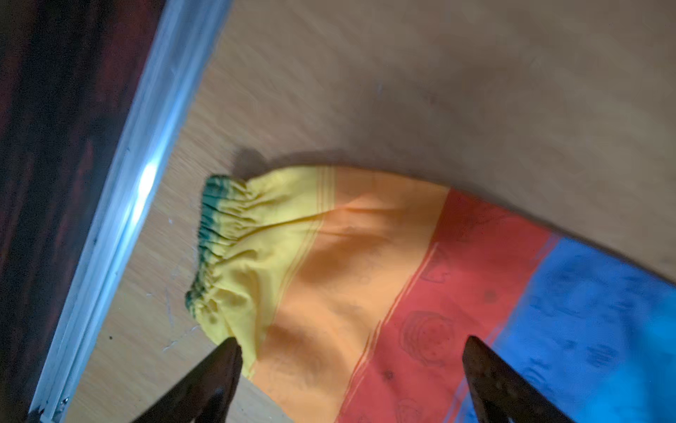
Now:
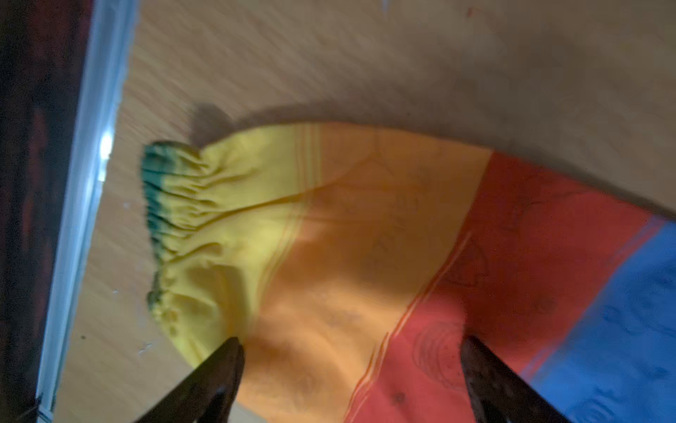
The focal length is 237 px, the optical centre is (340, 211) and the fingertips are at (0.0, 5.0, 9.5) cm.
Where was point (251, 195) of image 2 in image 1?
[282, 214]
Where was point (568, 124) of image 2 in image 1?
[498, 172]
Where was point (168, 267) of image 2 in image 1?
[214, 268]
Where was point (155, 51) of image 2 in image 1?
[211, 109]
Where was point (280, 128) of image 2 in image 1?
[306, 168]
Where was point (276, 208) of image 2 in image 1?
[298, 225]
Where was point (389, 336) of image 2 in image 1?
[381, 323]
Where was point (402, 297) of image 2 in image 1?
[390, 291]
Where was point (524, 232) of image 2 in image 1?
[473, 243]
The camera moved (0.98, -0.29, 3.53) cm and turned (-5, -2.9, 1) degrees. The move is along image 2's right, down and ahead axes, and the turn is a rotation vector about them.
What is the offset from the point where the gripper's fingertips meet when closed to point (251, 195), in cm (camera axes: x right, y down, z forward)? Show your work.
In image 1: (282, 214)
Lens distortion: small
With the camera's turn undone = (282, 214) rotated by (5, 2.9, -1) degrees = (294, 194)
Shift in x = 294 − 251 = 43 px
Pixels from centre = 294 − 340 = -46 px
Depth = (focal length × move right − pixels from centre × move ahead) / shift = (237 × 0.98 − (-46) × 3.53) / 43 = (232.26 − (-162.38)) / 43 = 394.64 / 43 = 9.2 cm
Right of the camera = (x − centre x) × depth / focal length = (251 − 340) × 9.2 / 237 = -3.5 cm
Down from the camera = (y − centre y) × depth / focal length = (195 − 211) × 9.2 / 237 = -0.6 cm
From the fingertips = (right, down, depth) − fingertips = (-3.5, -0.6, 9.2) − (0.0, 5.0, 9.5) = (-3.5, -5.6, -0.3) cm
Between the fingers? no
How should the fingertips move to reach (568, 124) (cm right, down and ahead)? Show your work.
In image 1: (498, 172)
Lens distortion: small
With the camera's turn undone = (498, 172) rotated by (5, 2.9, -1) degrees = (518, 145)
Shift in x = 518 − 568 = -50 px
Pixels from centre = 518 − 340 = 178 px
Depth = (focal length × move right − pixels from centre × move ahead) / shift = (237 × 0.98 − 178 × 3.53) / (-50) = (232.26 − 628.34) / (-50) = -396.08 / (-50) = 7.9 cm
Right of the camera ≈ 7.7 cm
Down from the camera ≈ -2.7 cm
From the fingertips = (right, down, depth) − fingertips = (7.7, -2.7, 7.9) − (0.0, 5.0, 9.5) = (7.7, -7.7, -1.6) cm
Between the fingers? no
